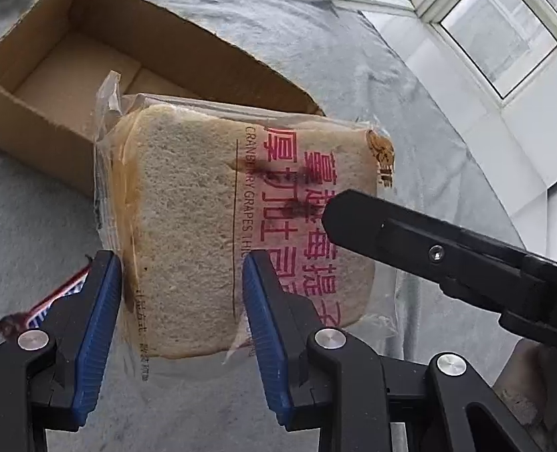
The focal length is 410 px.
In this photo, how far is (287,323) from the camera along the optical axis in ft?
0.30

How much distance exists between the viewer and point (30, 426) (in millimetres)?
52

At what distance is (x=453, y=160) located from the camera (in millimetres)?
681

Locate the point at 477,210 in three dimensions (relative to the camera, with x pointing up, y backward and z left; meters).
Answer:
(0.013, -0.657, -0.349)

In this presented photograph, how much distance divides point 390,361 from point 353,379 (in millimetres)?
13

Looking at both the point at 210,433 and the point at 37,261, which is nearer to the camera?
the point at 37,261

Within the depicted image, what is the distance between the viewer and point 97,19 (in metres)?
0.30

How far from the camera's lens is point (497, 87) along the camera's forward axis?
4.068 feet

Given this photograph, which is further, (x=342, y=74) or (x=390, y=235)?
(x=342, y=74)

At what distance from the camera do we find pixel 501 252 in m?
0.11

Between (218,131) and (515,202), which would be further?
(515,202)

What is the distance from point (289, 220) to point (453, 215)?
0.51 metres

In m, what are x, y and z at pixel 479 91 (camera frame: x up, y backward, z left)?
(0.395, -1.186, -0.678)

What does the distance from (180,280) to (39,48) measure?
26.0 cm

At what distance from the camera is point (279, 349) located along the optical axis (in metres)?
0.08

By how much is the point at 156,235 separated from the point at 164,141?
0.090 ft

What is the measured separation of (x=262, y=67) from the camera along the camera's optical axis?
350 mm
